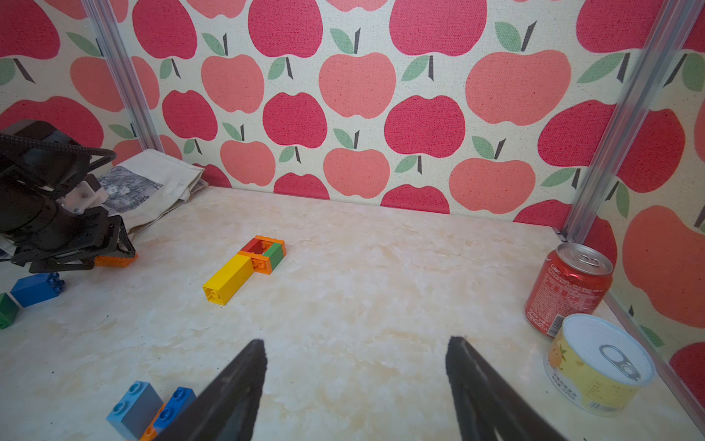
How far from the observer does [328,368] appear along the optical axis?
31.2 cm

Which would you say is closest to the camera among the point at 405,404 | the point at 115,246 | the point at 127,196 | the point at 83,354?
the point at 405,404

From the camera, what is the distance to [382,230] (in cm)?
56.9

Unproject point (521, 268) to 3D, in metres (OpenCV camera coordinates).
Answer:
(0.313, 0.097, 0.461)

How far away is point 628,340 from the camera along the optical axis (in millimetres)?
277

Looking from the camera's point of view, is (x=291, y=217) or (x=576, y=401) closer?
(x=576, y=401)

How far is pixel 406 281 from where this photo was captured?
0.434 m

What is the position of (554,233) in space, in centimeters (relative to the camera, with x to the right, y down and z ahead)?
(45.3, 4.4, 55.7)

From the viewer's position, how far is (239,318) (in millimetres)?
373

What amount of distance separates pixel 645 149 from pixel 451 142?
0.343m

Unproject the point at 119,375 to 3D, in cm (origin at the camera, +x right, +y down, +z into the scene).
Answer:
(-29.0, 18.7, 30.5)

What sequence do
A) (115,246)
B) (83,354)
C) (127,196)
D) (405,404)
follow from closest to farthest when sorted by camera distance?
(405,404), (83,354), (115,246), (127,196)

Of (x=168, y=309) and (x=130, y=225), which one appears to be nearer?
(x=168, y=309)

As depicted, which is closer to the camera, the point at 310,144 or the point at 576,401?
the point at 576,401

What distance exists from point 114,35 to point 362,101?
670mm

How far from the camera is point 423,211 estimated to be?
64.4 cm

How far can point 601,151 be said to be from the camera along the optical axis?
525 mm

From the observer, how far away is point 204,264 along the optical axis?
472 millimetres

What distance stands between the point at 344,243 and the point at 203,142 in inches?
21.06

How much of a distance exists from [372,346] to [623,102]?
0.640 meters

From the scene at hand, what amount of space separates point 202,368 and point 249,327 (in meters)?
0.068

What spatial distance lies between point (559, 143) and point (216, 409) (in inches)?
28.41

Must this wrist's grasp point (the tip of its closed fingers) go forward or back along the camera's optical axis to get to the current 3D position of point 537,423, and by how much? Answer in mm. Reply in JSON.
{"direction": "back", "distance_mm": 34}

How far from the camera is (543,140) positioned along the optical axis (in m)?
0.558

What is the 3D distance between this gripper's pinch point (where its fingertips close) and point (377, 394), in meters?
0.243

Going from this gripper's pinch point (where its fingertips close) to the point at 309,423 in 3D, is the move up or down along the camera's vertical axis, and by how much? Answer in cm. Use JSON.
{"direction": "down", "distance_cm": 15.9}

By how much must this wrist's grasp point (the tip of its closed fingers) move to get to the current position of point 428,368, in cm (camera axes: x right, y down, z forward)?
(9.3, 13.2, 21.7)
